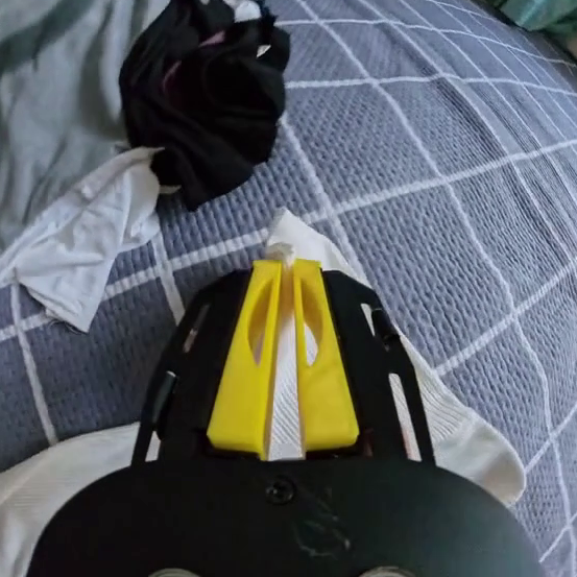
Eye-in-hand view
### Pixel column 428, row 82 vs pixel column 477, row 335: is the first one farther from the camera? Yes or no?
yes

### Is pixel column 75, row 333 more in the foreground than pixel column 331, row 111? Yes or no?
yes

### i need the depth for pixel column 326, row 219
around 25.5 centimeters

